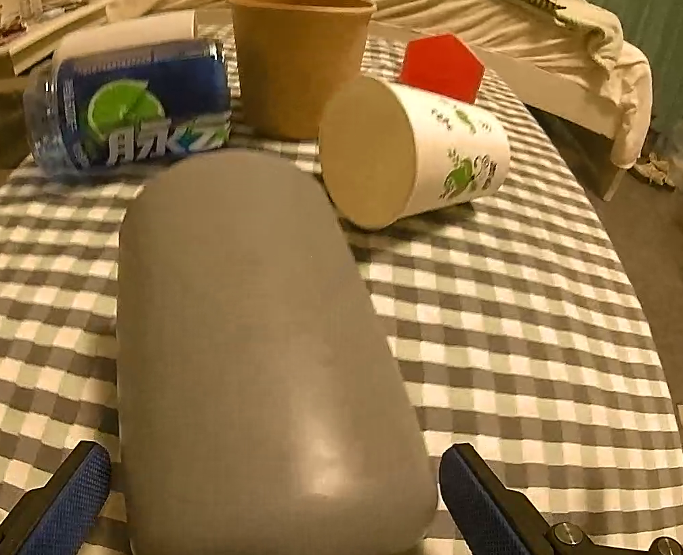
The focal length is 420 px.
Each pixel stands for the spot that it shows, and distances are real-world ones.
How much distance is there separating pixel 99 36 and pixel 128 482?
0.27m

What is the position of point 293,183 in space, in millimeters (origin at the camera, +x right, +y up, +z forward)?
(-13, 27, 115)

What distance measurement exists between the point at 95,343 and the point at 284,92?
16.8cm

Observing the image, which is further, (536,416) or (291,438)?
(536,416)

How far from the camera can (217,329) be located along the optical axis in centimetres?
8.1

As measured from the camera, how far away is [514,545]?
6.6 cm

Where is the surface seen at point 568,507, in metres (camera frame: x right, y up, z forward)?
(0.088, -0.079, 0.121)

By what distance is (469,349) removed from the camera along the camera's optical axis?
0.529ft

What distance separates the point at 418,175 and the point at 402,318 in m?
0.06

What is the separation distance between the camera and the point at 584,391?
15.6 centimetres

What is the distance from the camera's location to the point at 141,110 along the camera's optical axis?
179 mm

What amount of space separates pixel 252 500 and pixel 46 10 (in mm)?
1238

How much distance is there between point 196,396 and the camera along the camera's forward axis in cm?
7.4

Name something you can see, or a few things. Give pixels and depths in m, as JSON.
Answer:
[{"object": "checked table", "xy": [528, 353], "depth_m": 0.165}, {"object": "white roll", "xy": [135, 31], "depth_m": 0.213}, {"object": "white leaf-print cup", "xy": [416, 160], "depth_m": 0.156}, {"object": "blue bottle", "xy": [131, 102], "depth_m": 0.175}, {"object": "grey cup", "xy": [257, 368], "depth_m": 0.078}, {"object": "brown paper cup", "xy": [299, 58], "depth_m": 0.205}]

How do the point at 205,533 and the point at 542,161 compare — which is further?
the point at 542,161

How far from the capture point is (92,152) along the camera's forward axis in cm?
18.3

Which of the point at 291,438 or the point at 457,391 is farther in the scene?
the point at 457,391

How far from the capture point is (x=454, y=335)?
165mm
